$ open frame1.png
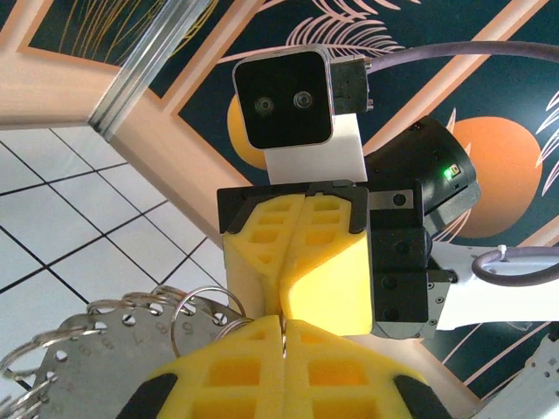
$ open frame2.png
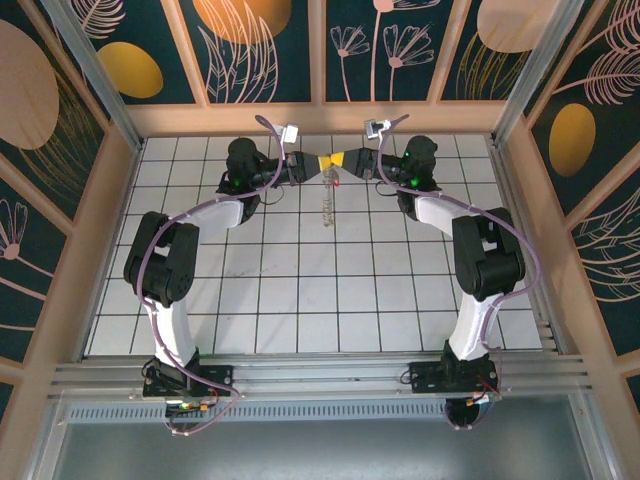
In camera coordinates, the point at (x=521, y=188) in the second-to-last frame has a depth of 63.6 cm.
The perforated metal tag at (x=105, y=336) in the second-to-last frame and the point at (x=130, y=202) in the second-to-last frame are 48.9 cm apart.
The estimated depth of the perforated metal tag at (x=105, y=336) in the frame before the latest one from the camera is 10.8 cm.
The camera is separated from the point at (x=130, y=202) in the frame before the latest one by 55.8 cm.
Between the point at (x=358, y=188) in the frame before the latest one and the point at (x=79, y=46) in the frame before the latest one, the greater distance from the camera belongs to the point at (x=79, y=46) in the frame before the latest one.
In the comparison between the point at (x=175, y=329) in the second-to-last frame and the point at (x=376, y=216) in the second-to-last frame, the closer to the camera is the point at (x=175, y=329) in the second-to-last frame.
